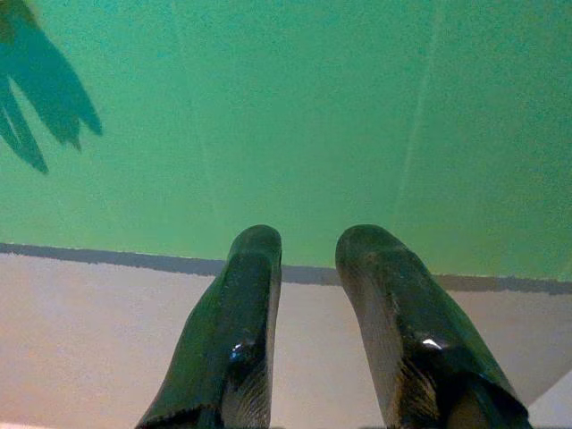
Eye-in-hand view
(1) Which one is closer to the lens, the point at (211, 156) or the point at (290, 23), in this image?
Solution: Going with the point at (290, 23).
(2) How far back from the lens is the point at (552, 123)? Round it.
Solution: I'd say 8 inches.
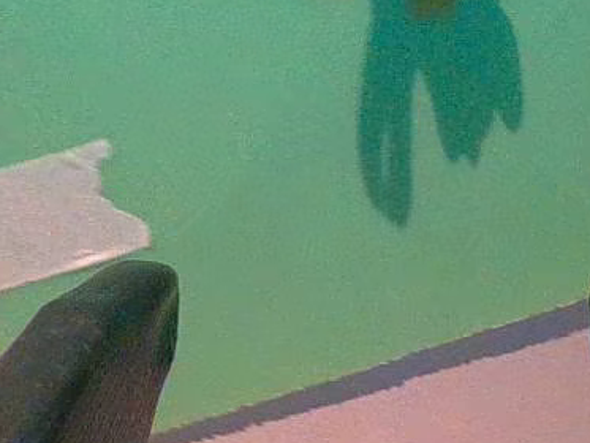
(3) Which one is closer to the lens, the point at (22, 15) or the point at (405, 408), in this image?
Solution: Going with the point at (22, 15).
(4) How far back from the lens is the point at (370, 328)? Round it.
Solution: I'd say 11 inches.
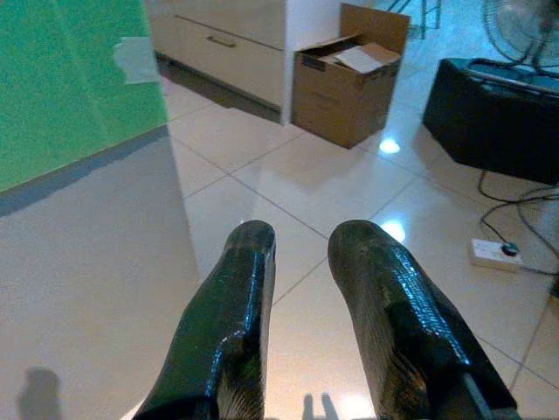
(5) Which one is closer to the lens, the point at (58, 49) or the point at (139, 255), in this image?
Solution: Going with the point at (58, 49).
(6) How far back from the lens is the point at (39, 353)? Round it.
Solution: I'd say 17 inches.
